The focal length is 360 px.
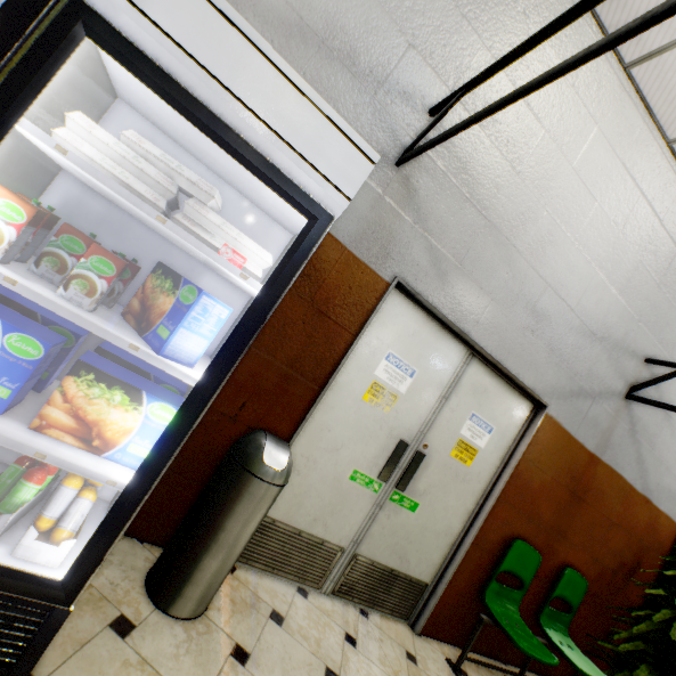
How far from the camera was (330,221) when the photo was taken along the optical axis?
55.9 inches

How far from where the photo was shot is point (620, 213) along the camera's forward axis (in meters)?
3.35

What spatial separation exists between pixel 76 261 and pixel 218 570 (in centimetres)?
166

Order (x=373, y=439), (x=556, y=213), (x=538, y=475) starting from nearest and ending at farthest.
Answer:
(x=373, y=439)
(x=556, y=213)
(x=538, y=475)

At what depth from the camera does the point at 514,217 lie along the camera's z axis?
2908mm

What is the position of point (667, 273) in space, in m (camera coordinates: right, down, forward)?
(3.37, -0.67, 3.73)

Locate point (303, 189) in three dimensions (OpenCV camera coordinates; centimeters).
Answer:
(-13, -56, 136)

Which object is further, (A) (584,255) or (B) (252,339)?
(A) (584,255)

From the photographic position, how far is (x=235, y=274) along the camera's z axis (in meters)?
1.36

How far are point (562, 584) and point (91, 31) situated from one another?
5.22 meters

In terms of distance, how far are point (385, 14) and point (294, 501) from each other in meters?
3.32

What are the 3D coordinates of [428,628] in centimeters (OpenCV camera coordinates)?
(78, 253, 322)

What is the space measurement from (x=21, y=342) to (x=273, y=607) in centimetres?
219

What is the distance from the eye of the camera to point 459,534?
10.8ft

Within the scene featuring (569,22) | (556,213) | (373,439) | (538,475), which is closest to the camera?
(569,22)

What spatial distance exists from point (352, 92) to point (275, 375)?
1873 millimetres

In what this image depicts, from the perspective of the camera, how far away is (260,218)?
6.44 feet

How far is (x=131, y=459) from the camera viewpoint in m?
1.43

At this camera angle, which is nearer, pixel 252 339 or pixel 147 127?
pixel 252 339

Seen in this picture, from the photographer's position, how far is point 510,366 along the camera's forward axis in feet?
10.3

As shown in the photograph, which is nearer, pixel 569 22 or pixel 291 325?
pixel 569 22

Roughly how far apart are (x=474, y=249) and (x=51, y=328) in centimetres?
267

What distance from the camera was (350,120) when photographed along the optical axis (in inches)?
90.9
